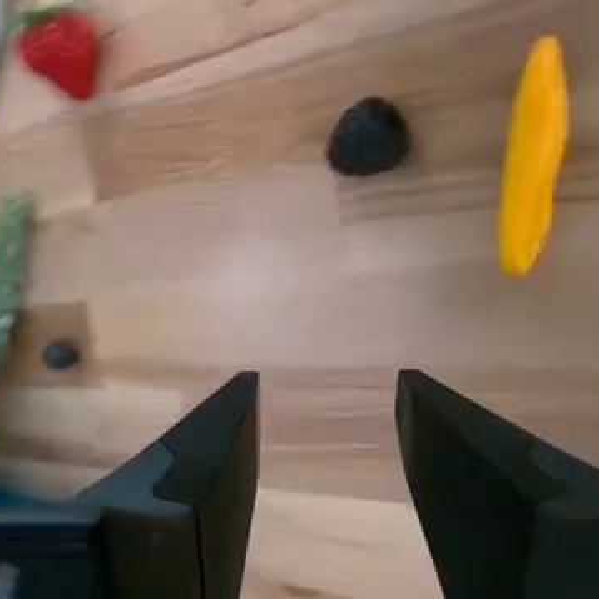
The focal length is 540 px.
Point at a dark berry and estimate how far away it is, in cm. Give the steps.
Position in the image: (368, 137)
Edge pixels: (326, 159), (405, 120)
Size in pixels = sqrt((405 - 326)^2 + (159 - 120)^2) = 88 px
Actual size: about 2.7 cm
Depth = focal length * actual size / size in pixels = 540 * 2.7 / 88 = 16.6 cm
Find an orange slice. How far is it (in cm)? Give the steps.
Position in the image: (531, 153)
Edge pixels: (514, 276), (556, 36)
Size in pixels = sqrt((556 - 514)^2 + (276 - 36)^2) = 244 px
Actual size: about 6.7 cm
Depth = focal length * actual size / size in pixels = 540 * 6.7 / 244 = 14.8 cm
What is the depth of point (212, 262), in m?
0.226
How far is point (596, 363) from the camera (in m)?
0.163
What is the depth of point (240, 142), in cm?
20.9
